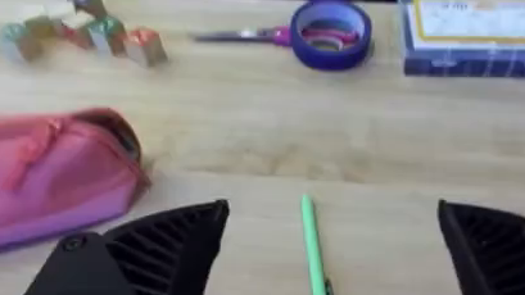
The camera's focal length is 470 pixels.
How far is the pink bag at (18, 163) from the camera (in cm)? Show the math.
True size ≈ 10.0 cm
Opposite edges: (9, 118), (33, 238)
Size in the image = √((33 - 9)² + (238 - 118)²) = 122 px
Distance = focal length × true size / size in the image = 470 × 10.0 / 122 = 38.5 cm
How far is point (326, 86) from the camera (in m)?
0.532
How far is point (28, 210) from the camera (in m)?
0.376
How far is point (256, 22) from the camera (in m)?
0.618
